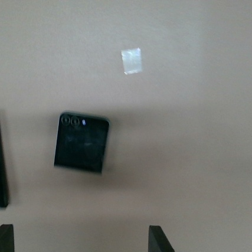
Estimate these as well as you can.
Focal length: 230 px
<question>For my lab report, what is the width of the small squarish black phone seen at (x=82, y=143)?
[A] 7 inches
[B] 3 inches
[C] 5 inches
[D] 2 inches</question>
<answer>B</answer>
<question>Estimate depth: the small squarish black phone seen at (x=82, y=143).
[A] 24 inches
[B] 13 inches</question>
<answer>B</answer>
